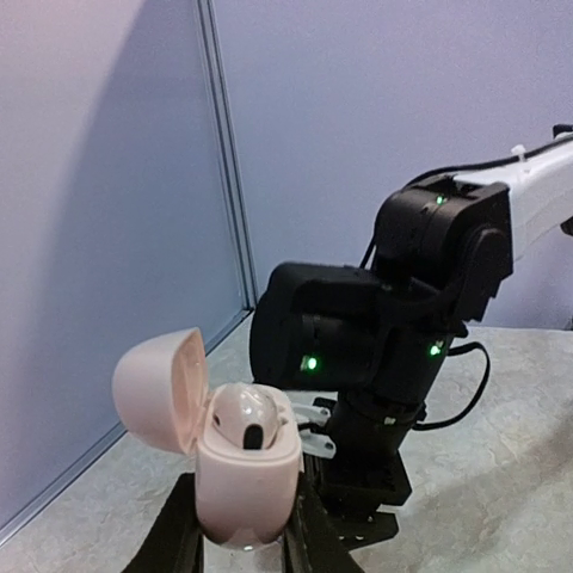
Which vertical edge of the picture, left or right, is furthest from the charging case at (162, 396)? right
Reading the photo right to left like a line of Arabic text, do you come to the charging case at (162, 396) before or after the photo's centre? after
